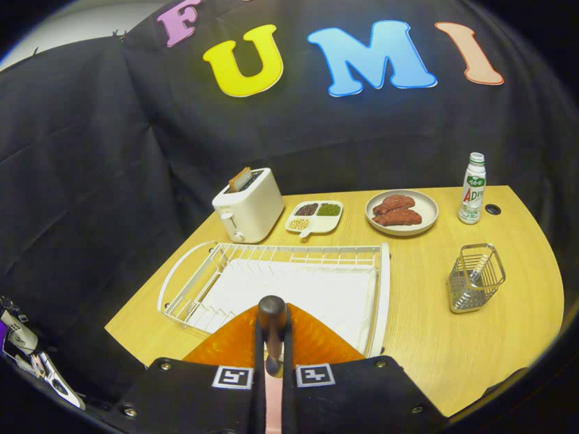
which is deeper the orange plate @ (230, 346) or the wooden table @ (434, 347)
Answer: the wooden table
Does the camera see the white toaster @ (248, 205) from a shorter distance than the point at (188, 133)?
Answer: yes
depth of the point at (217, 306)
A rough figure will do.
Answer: roughly 17 inches
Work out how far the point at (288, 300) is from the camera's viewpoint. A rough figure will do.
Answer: roughly 16 inches
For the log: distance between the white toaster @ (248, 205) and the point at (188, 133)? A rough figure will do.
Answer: roughly 22 inches
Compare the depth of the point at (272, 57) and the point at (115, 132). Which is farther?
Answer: the point at (115, 132)
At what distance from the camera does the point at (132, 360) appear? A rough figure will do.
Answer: roughly 28 inches
